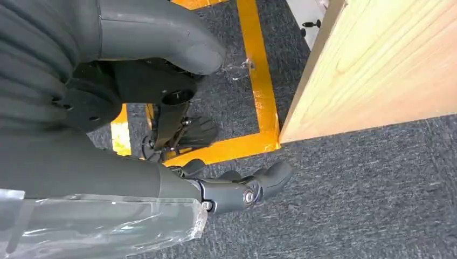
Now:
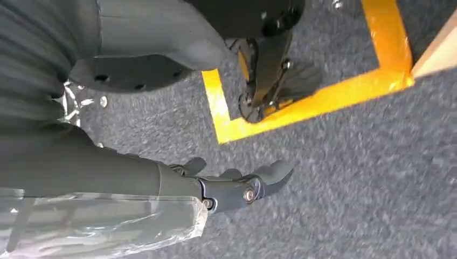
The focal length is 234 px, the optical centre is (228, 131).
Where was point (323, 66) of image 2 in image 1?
[219, 122]
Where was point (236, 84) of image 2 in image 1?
[143, 126]
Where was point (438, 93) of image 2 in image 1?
[293, 157]
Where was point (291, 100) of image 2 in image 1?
[191, 148]
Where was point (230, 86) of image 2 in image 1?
[136, 127]
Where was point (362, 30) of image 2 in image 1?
[250, 101]
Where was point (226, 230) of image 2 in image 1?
out of view
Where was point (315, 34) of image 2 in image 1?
[216, 96]
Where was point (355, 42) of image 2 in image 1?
[244, 109]
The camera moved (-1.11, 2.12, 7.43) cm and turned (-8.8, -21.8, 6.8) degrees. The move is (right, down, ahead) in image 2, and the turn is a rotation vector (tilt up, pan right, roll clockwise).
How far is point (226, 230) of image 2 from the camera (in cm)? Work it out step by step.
Same point in image 1: out of view, so can't triangulate
Estimated depth ~ 72.1 cm
